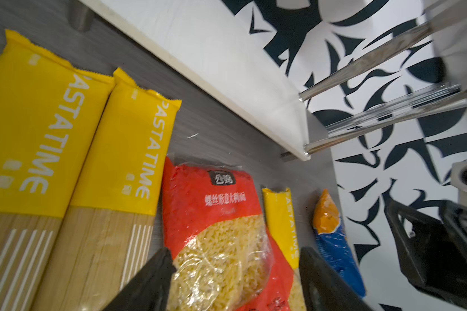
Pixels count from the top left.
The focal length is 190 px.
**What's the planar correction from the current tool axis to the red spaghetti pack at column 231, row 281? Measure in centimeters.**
The in-plane displacement from the gripper axis to the red spaghetti pack at column 231, row 281 amounts to 0.1 cm left and 15.5 cm down.

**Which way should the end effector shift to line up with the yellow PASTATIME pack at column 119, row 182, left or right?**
For the yellow PASTATIME pack at column 119, row 182, it's left.

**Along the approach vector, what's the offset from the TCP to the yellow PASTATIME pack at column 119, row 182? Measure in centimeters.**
9.7 cm or so.

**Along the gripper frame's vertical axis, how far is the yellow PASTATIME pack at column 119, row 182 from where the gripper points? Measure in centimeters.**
The TCP, moving up or down in the tool frame to center on the yellow PASTATIME pack at column 119, row 182, needs to go 2.5 cm down.

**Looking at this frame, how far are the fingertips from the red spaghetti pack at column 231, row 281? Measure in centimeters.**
The fingertips are 17.6 cm from the red spaghetti pack at column 231, row 281.

